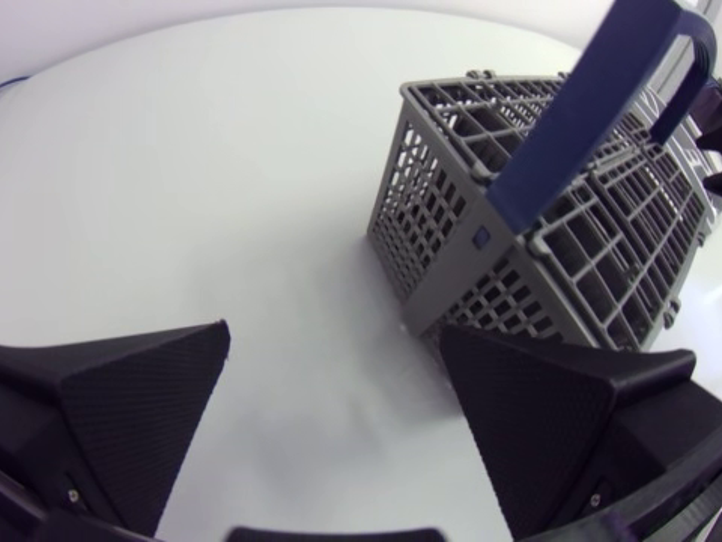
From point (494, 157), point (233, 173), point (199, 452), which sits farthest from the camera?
point (233, 173)

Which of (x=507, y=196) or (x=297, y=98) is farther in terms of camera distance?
(x=297, y=98)

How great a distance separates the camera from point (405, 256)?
190 millimetres

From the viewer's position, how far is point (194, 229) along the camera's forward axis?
214 millimetres

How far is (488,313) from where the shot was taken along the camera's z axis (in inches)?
5.54

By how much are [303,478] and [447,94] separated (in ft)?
0.670

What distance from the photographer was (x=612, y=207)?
0.122m

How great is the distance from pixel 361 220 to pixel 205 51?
309mm

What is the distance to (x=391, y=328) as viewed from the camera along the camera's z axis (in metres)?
0.207

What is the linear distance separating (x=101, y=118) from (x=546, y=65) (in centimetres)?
69.0

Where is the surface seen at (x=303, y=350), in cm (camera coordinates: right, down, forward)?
(-3.3, 4.6, 19.2)

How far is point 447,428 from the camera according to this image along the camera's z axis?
0.184 meters

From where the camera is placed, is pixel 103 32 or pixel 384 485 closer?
pixel 384 485

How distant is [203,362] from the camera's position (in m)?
0.085

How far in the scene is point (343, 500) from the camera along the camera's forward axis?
15.6 centimetres

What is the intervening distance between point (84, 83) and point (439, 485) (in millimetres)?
540

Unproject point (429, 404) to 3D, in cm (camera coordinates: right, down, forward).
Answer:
(4.1, 7.9, 19.0)

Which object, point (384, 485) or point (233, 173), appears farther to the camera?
point (233, 173)

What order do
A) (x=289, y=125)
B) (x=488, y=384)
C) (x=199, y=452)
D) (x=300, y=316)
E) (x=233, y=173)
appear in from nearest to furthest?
(x=488, y=384), (x=199, y=452), (x=300, y=316), (x=233, y=173), (x=289, y=125)

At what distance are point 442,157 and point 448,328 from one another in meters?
0.064

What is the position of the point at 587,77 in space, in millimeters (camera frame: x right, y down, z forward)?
(58, -46, 61)

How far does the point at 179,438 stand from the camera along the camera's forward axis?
0.072 m

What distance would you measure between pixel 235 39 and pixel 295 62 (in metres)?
0.107
